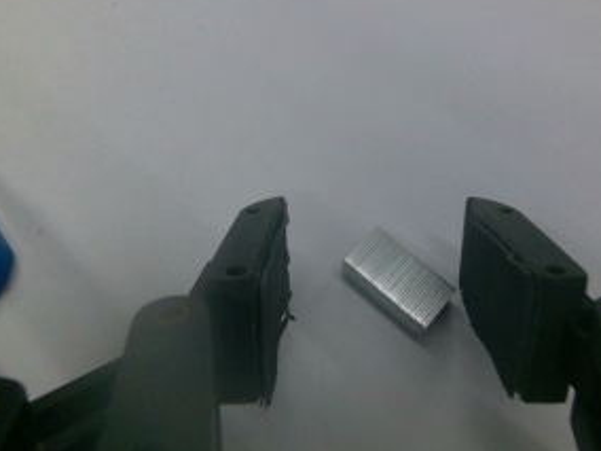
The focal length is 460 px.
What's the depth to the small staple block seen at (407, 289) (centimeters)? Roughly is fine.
11 cm
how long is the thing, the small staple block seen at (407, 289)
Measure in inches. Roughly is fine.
1 in
